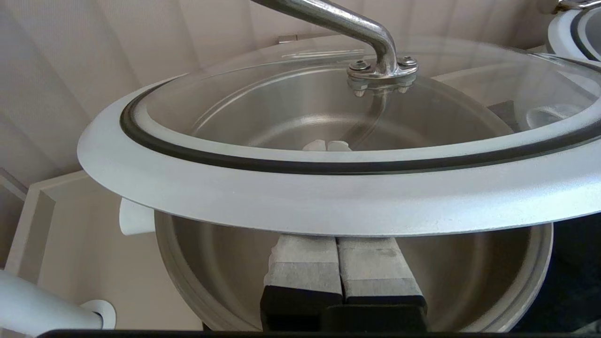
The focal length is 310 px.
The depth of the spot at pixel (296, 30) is 42 cm.
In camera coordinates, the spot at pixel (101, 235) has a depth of 37 cm.
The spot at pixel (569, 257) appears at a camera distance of 34 cm.
